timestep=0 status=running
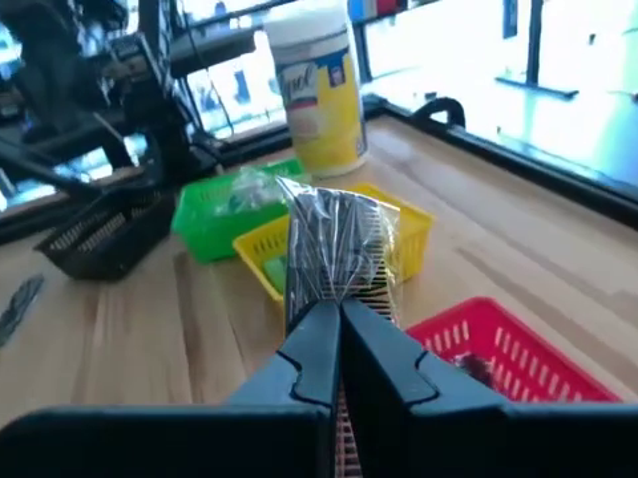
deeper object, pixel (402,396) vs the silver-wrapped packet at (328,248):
The silver-wrapped packet at (328,248).
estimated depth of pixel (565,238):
41.2 cm.
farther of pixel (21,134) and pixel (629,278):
Pixel (21,134).
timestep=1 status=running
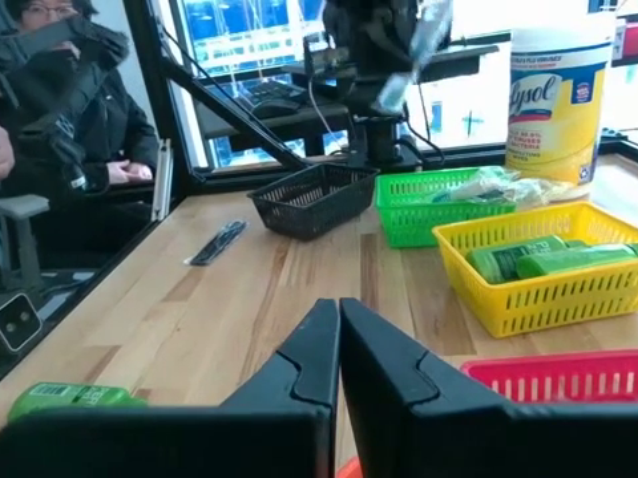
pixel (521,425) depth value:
3.6 cm.
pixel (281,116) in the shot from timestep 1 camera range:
108.1 cm.
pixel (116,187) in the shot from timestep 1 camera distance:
86.2 cm.
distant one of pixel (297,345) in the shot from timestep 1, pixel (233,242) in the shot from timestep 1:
Pixel (233,242) in the shot from timestep 1.
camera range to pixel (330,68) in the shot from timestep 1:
49.5 cm.
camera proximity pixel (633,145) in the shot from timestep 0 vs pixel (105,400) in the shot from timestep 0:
Pixel (105,400) in the shot from timestep 0.
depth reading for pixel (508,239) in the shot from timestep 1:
42.3 cm.
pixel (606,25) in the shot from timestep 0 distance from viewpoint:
340.7 cm.
